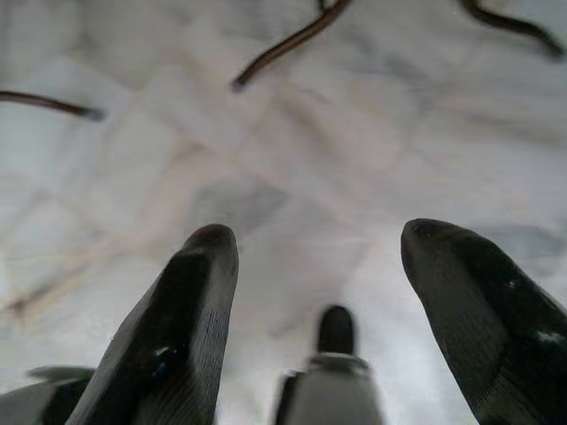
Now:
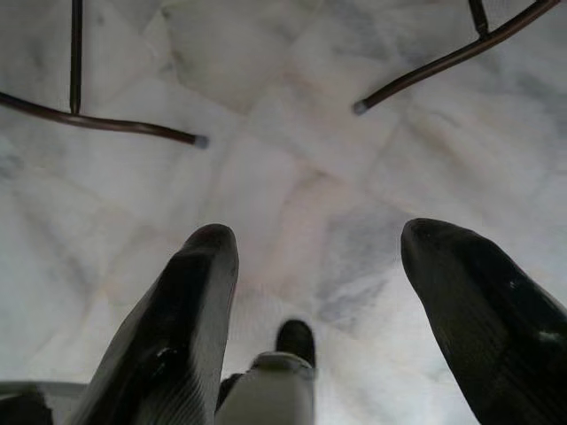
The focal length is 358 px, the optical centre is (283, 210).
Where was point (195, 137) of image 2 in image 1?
[86, 111]
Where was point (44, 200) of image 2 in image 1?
out of view
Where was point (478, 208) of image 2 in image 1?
[335, 181]
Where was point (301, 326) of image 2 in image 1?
hidden
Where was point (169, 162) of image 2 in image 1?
[67, 135]
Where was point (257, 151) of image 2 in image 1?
[143, 126]
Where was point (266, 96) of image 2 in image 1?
[159, 75]
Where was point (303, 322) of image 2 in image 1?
hidden
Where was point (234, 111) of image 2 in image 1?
[130, 88]
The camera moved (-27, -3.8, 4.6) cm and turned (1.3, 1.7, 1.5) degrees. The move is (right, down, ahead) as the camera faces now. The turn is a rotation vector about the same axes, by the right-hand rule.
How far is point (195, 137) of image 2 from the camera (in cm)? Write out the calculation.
Match in image 1: (86, 111)
Lens distortion: small
Without the rotation = (86, 111) rotated by (-1.3, -1.7, -1.5) degrees = (71, 123)
Disparity in x = 71 - 195 = -124 px
Pixels from centre = 71 - 283 = -212 px
Depth = (focal length * move right - pixels from centre * move ahead) / disparity = (358 * (-27) - (-212) * 4.6) / (-124) = (-9666 - (-975.2)) / (-124) = -8690.8 / (-124) = 70.1 cm
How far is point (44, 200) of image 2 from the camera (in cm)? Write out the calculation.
Match in image 1: out of view, so can't triangulate
Depth ≈ 75.8 cm
